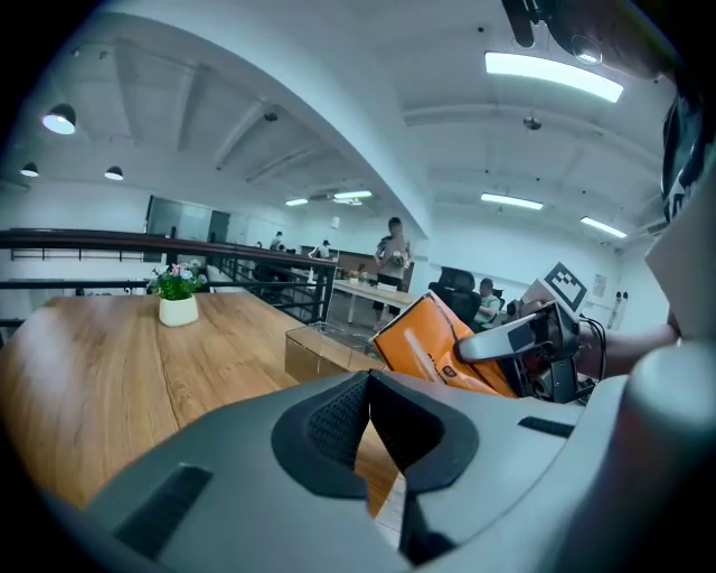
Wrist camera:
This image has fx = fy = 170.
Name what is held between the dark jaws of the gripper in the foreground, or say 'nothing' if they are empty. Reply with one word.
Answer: Nothing
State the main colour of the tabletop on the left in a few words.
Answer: Light brown
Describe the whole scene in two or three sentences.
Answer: A wide-angle camera looks over a gripper with dark jaws towards a wooden table holding a small potted plant with flowers and a clear-sided box. To the right, a second gripper-like device with a black-and-white marker is next to a shiny orange package. Behind them is a bright, open room with a dark railing, ceiling lights, desks and several people.
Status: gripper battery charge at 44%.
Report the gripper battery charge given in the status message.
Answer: 44%
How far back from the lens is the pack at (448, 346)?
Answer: 0.15 metres
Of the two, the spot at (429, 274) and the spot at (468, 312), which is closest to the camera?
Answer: the spot at (468, 312)
